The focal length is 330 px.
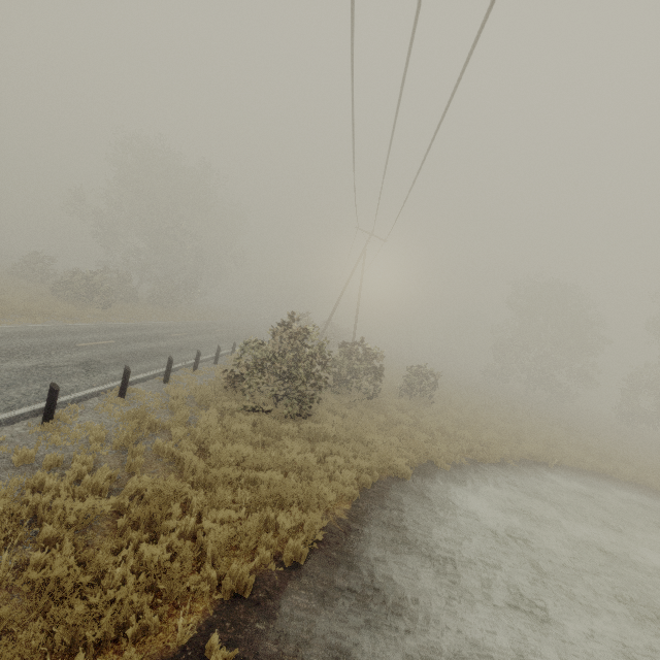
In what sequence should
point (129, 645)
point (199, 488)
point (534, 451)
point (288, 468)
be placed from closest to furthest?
point (129, 645) < point (199, 488) < point (288, 468) < point (534, 451)

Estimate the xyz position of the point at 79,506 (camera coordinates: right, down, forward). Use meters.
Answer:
(-3.69, 2.61, 4.86)

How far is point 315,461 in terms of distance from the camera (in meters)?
8.96

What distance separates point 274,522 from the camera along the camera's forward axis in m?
6.40

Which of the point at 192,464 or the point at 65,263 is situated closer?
the point at 192,464

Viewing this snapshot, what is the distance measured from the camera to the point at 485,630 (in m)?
5.58

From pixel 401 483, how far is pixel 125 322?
69.7 feet

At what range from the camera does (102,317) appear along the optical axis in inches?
897

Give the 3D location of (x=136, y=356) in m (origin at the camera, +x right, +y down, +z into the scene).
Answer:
(-8.51, 1.16, 14.53)

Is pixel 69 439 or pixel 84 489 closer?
pixel 84 489

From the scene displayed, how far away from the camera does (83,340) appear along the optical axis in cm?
1464

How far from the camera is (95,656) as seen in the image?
371cm

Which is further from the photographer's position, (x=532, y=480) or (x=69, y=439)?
(x=532, y=480)

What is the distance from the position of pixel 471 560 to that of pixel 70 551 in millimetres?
7556

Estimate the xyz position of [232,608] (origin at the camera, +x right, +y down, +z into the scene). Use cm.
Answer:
(-138, 396, 469)

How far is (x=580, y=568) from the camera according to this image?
323 inches

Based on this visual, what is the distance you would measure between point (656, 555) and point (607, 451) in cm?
1363

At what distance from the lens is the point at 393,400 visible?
58.4 feet

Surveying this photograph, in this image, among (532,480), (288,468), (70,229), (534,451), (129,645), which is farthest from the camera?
(70,229)

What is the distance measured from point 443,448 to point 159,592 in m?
10.5

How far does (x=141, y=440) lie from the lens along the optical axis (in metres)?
8.14

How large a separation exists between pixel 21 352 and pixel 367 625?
43.5 feet

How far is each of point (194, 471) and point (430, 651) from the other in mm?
5316
